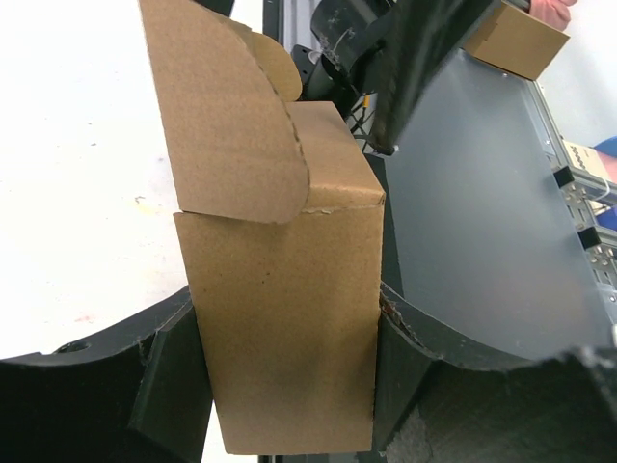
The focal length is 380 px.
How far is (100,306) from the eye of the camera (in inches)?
10.42

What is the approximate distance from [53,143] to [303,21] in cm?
37.0

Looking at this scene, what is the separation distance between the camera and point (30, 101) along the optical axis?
12.05 inches

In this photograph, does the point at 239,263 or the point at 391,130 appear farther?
the point at 391,130

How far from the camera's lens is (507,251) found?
19.55 inches

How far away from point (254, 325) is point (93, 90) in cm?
33.0

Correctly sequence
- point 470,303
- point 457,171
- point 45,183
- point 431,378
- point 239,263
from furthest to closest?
point 457,171 > point 470,303 > point 45,183 > point 239,263 > point 431,378

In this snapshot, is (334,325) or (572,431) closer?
(572,431)

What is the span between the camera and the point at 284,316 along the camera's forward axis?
103 millimetres

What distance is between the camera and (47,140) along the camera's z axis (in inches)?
11.77

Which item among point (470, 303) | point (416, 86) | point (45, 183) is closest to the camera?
point (416, 86)

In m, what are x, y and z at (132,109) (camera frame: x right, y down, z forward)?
(-0.159, -0.116, 0.344)

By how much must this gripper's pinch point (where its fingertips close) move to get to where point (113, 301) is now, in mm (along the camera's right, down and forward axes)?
(-133, 30, 120)

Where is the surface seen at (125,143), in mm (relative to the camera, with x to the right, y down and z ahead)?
(-157, -80, 327)

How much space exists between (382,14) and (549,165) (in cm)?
49.5

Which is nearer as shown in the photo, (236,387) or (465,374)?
(465,374)

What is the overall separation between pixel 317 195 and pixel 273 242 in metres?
0.016

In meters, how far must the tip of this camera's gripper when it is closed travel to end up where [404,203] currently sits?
0.329

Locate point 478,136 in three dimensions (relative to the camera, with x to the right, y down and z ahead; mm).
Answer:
(272, -157, 595)

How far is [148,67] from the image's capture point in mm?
373

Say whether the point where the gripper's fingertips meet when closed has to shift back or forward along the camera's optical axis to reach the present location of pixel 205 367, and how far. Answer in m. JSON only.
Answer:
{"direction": "back", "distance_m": 0.035}

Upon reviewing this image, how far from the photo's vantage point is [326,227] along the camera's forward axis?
9.3 centimetres

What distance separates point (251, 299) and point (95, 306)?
0.212 m

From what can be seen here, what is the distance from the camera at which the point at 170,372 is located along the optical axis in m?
0.087

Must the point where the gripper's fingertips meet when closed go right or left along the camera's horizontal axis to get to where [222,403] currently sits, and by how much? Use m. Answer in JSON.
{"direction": "left", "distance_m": 0.021}

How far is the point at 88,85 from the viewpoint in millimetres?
336

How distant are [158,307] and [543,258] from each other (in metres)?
0.564
